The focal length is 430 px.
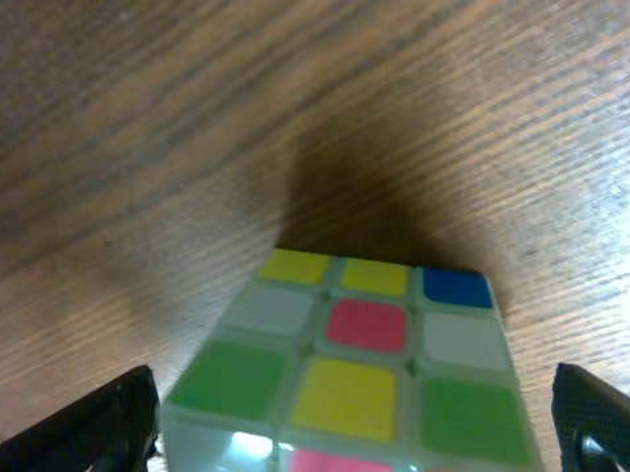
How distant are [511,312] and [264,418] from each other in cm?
7.2

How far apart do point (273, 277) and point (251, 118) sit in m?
0.04

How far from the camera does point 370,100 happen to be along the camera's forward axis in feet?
0.31

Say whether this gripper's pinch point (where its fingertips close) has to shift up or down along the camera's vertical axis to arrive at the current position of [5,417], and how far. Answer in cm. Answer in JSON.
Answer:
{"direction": "down", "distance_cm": 3.6}

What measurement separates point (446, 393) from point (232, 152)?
7.2 centimetres

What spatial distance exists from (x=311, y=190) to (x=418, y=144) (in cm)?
2.8

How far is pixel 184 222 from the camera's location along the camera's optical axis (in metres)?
0.12

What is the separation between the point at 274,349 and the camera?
0.08 m

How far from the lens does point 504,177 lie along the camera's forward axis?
0.09 m

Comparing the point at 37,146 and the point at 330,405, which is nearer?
the point at 330,405

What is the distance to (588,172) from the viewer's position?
0.09 m

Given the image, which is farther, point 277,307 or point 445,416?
point 277,307

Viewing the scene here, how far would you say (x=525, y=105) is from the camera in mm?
86

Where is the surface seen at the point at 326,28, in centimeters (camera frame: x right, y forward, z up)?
(0.2, 8.9, 4.4)

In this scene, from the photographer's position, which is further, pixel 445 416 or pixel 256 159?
pixel 256 159

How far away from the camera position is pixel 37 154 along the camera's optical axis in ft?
0.39

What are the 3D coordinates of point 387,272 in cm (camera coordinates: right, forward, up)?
(1.8, 10.3, -0.9)

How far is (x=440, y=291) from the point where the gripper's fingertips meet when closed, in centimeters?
3.1

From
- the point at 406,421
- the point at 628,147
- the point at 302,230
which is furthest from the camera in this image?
the point at 302,230

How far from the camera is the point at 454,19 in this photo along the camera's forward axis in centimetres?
8.3

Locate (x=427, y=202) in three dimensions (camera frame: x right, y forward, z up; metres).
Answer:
(0.027, 0.100, 0.008)

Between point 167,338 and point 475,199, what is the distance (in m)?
0.10

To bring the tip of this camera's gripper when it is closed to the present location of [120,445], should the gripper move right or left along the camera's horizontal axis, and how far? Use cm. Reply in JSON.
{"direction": "left", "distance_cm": 4.0}

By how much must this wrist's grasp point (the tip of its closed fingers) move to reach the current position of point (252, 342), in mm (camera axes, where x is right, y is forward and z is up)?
(-18, -16, 15)

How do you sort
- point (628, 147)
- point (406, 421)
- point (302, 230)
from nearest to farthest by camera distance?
1. point (406, 421)
2. point (628, 147)
3. point (302, 230)

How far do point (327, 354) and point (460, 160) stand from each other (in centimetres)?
5.2

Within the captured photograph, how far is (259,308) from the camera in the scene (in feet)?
0.29
